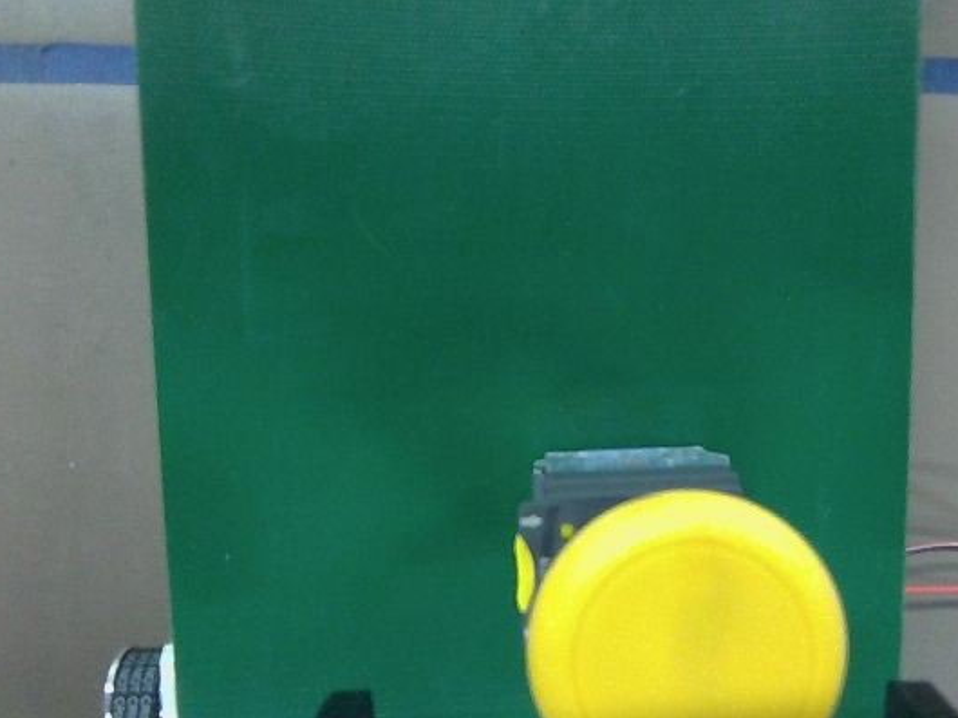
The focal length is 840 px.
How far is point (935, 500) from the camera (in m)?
0.251
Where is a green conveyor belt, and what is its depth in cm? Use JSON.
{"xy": [483, 219], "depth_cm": 16.2}
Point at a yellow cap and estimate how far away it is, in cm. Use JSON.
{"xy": [689, 637], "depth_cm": 12.3}
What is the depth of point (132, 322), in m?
0.229
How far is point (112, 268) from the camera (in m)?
0.228
